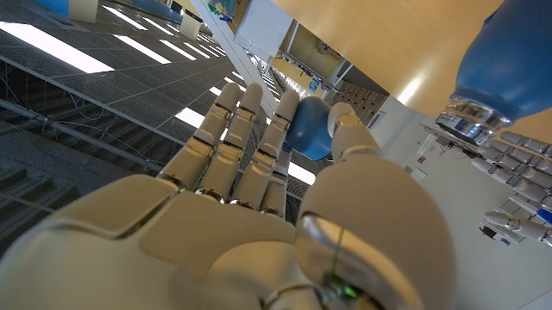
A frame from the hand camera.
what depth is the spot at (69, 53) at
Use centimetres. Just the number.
309.1
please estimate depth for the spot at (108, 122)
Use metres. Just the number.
4.221
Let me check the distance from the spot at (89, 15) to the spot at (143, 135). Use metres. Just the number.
2.931
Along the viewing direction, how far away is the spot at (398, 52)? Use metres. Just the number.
0.769
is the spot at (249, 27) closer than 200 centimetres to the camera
No
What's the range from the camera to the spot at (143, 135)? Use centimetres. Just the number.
476.7
